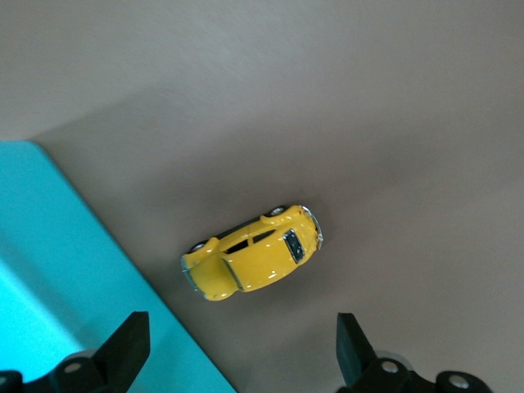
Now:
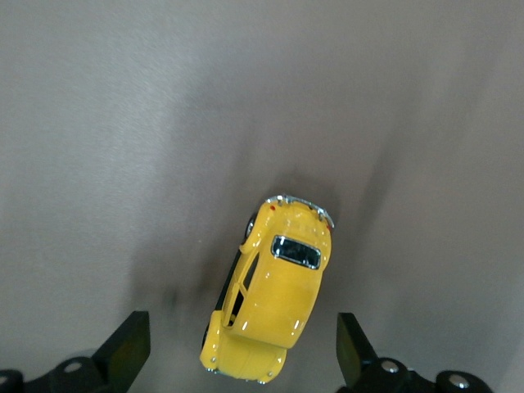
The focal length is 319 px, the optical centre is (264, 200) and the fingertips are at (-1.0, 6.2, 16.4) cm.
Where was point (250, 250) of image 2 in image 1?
[268, 224]
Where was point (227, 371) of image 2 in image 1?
[194, 275]
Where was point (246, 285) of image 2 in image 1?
[254, 241]
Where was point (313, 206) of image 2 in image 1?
[318, 228]
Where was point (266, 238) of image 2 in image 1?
[285, 225]
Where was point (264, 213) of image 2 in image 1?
[293, 211]
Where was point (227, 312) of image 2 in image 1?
[227, 244]
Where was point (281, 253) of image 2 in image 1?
[286, 238]
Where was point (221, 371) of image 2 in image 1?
[191, 272]
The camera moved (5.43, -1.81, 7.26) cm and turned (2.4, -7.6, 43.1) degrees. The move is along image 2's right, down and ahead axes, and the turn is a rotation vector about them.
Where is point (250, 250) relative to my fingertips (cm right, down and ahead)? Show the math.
Match in image 1: (268, 224)
Lens distortion: small
With the camera's turn undone = (268, 224) rotated by (-2.4, 7.6, -43.1) degrees = (327, 212)
Disparity in x = 327 − 250 = 77 px
Pixels from centre = 327 − 264 = 63 px
Depth = (focal length × move right − pixels from centre × move ahead) / disparity = (319 × 5.43 − 63 × 7.26) / 77 = (1732.17 − 457.38) / 77 = 1274.79 / 77 = 16.6 cm
Right of the camera = (x − centre x) × depth / focal length = (250 − 264) × 16.6 / 319 = -0.7 cm
Down from the camera = (y − centre y) × depth / focal length = (250 − 200) × 16.6 / 319 = 2.6 cm
Offset = (right, down, depth) − fingertips = (-0.7, 2.6, 16.6) − (-1.0, 6.2, 16.4) = (0.3, -3.6, 0.2) cm
Between the fingers? no
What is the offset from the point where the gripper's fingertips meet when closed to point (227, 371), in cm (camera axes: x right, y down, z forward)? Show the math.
Match in image 1: (194, 275)
Lens distortion: small
With the camera's turn undone = (194, 275) rotated by (-2.4, 7.6, -43.1) degrees = (308, 300)
Disparity in x = 308 − 227 = 81 px
Pixels from centre = 308 − 264 = 44 px
Depth = (focal length × move right − pixels from centre × move ahead) / disparity = (319 × 5.43 − 44 × 7.26) / 81 = (1732.17 − 319.44) / 81 = 1412.73 / 81 = 17.4 cm
Right of the camera = (x − centre x) × depth / focal length = (227 − 264) × 17.4 / 319 = -2.0 cm
Down from the camera = (y − centre y) × depth / focal length = (371 − 200) × 17.4 / 319 = 9.3 cm
Offset = (right, down, depth) − fingertips = (-2.0, 9.3, 17.4) − (-1.0, 6.2, 16.4) = (-1.0, 3.1, 1.0) cm
Between the fingers? no
